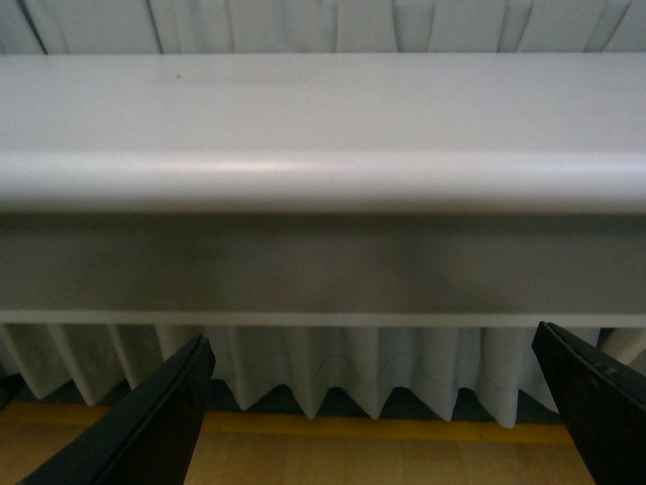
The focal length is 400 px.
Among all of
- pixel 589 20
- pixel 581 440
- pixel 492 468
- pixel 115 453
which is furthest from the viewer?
pixel 492 468

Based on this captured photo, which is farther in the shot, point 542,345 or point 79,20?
point 79,20

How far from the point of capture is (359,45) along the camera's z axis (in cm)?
49.6

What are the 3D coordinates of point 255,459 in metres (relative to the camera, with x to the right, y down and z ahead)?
(-0.131, 0.411, 0.776)

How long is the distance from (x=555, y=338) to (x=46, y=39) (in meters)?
0.656

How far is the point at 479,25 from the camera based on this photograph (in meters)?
0.490

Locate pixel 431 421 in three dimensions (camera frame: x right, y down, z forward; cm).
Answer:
(22.3, 36.0, 82.5)

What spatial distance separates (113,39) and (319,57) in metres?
0.266

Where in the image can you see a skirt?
(333,369)

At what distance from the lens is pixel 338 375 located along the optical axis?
879 mm

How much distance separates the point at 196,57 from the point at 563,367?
1.755ft

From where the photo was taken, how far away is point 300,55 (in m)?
0.499

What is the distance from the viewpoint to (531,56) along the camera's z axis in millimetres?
481

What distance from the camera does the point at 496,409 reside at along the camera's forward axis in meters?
0.808

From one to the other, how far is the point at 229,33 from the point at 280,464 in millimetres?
737

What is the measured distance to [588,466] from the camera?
83mm

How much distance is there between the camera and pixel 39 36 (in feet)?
1.701

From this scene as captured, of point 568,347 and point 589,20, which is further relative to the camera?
point 589,20
